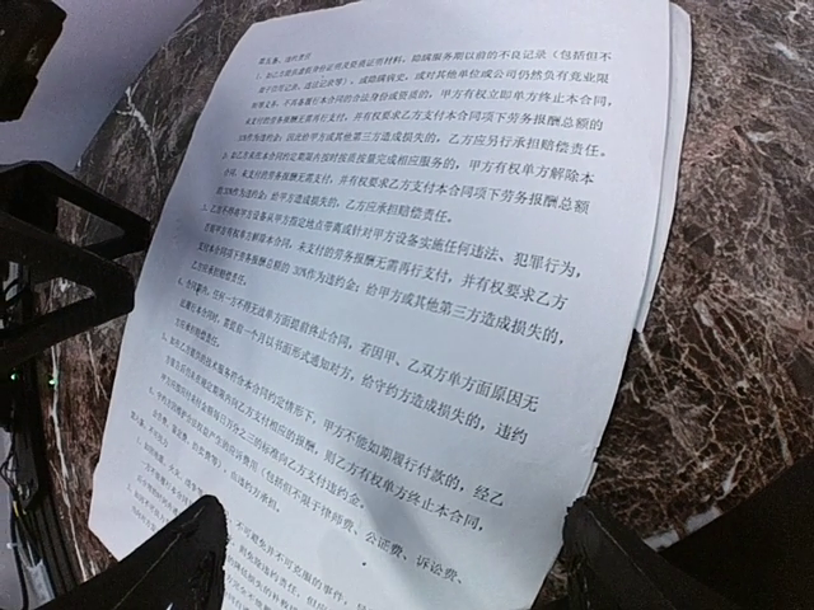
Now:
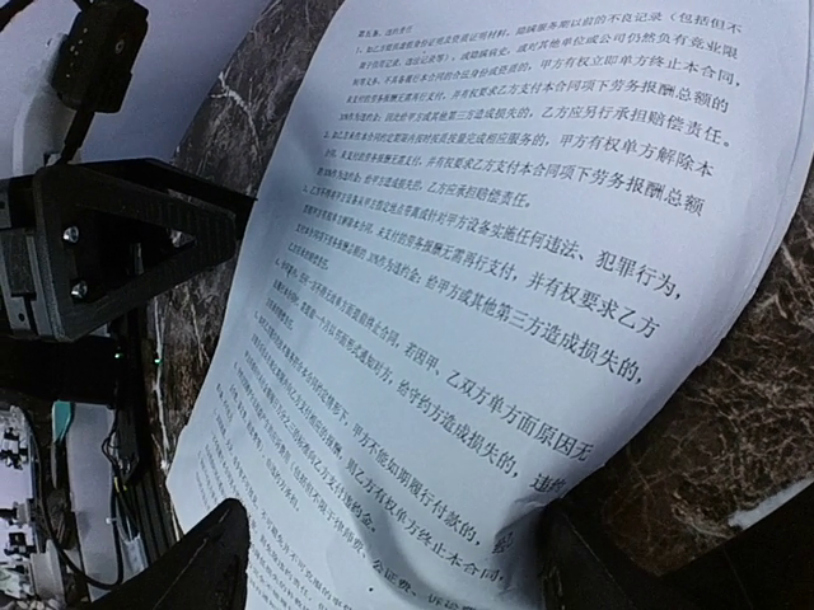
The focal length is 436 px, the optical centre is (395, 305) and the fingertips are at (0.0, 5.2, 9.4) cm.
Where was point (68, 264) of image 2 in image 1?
out of view
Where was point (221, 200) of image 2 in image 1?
[122, 223]
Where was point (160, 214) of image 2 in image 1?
[60, 260]
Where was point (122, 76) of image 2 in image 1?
[28, 82]
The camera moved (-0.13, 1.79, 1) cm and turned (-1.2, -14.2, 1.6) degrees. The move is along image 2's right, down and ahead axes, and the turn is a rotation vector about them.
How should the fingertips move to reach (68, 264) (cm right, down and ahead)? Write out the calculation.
Same point in image 1: out of view, so can't triangulate
Depth ≈ 13.1 cm
Right of the camera ≈ -12.2 cm
Down from the camera ≈ -1.5 cm
Offset = (right, down, depth) - fingertips = (-12.2, -1.5, 13.1) - (0.0, 5.2, 9.4) = (-12.2, -6.7, 3.7) cm
Between the fingers? no
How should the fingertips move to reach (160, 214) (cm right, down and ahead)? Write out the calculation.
Same point in image 1: (60, 260)
Lens distortion: too large to triangulate
Depth ≈ 14.1 cm
Right of the camera ≈ -8.5 cm
Down from the camera ≈ -3.3 cm
Offset = (right, down, depth) - fingertips = (-8.5, -3.3, 14.1) - (0.0, 5.2, 9.4) = (-8.5, -8.5, 4.7) cm
Between the fingers? no
